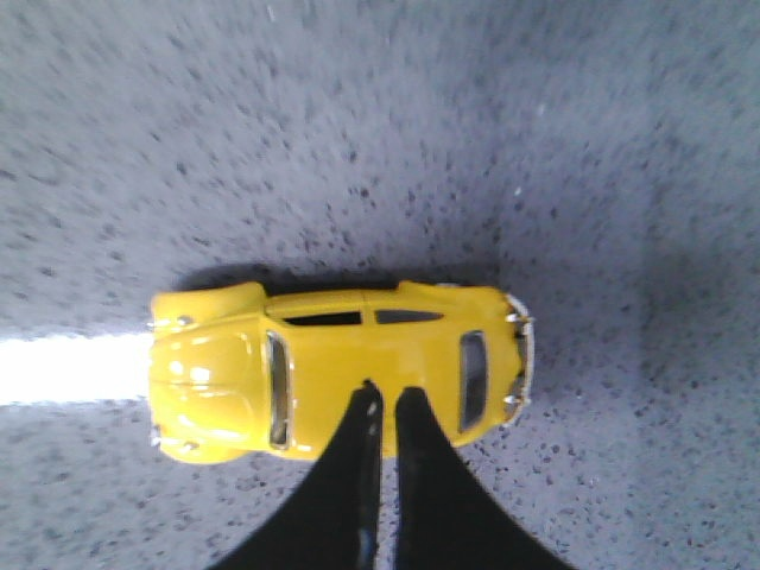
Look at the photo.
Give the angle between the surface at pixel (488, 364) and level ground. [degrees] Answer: 16
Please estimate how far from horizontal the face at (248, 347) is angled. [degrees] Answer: 16
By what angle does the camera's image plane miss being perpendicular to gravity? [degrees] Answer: 10
